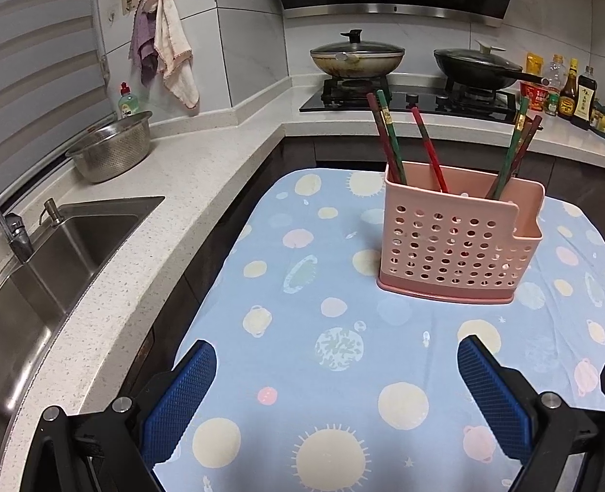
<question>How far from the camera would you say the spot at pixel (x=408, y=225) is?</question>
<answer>29.0 centimetres</answer>
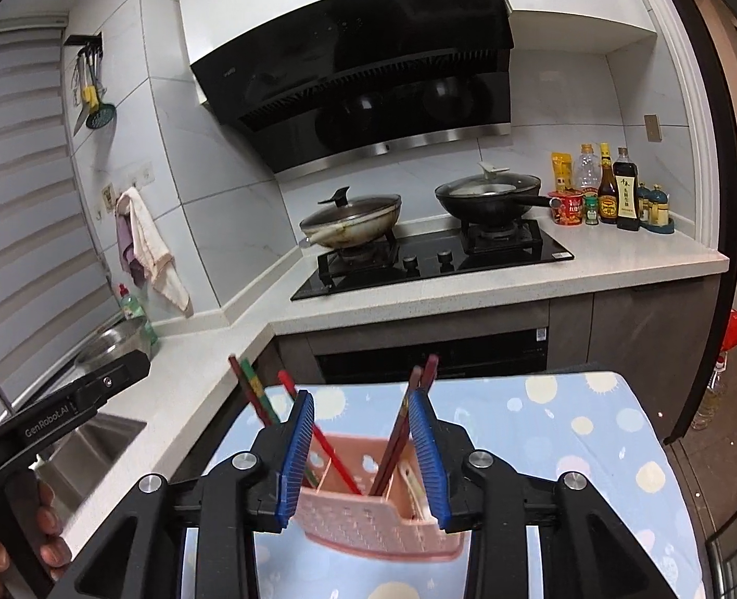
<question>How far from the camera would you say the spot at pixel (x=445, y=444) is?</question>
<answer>8.5 centimetres</answer>
